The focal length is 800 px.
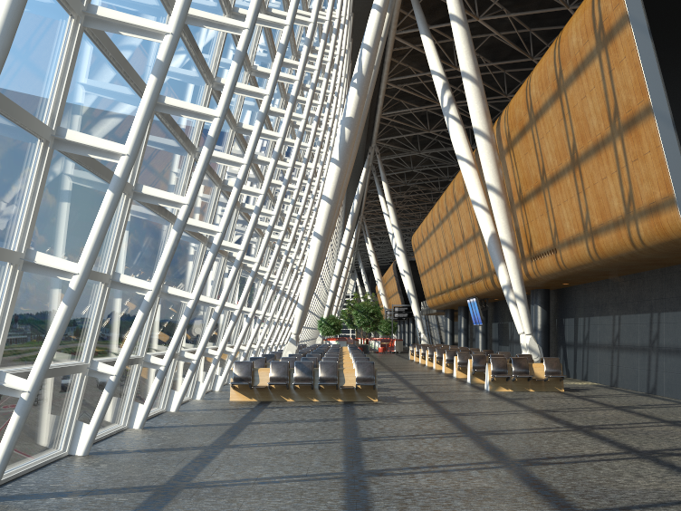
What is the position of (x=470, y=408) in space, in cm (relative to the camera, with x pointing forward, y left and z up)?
(1585, -259, -305)

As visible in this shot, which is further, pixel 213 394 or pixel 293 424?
pixel 213 394

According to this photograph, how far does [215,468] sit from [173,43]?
4433mm

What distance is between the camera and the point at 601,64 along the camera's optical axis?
15.8 metres

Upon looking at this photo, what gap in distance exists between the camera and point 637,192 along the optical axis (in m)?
15.5

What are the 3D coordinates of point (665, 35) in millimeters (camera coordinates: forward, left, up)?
(19195, -7385, 4958)

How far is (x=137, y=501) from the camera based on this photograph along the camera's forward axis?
6.86 metres

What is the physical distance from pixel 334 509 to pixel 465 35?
64.5 ft

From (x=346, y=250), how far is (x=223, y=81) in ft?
146

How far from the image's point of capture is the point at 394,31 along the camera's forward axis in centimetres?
3579

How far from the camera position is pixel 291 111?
15348mm

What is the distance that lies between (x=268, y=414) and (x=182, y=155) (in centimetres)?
509

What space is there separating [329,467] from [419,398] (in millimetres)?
9697

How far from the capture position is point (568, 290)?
27.1 meters

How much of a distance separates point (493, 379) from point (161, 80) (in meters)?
15.0

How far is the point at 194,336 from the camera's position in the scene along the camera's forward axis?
16.5 meters

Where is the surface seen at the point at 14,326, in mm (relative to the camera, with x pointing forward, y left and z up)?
(7302, 3043, -659)

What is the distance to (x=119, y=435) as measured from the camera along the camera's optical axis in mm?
11350

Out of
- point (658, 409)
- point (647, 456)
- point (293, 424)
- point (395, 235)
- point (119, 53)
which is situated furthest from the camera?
point (395, 235)

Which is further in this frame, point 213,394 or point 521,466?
point 213,394

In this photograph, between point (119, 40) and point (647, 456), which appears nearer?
point (119, 40)

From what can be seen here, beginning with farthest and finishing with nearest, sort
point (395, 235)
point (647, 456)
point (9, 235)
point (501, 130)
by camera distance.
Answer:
point (395, 235) → point (501, 130) → point (647, 456) → point (9, 235)

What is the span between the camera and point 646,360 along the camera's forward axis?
20.1m
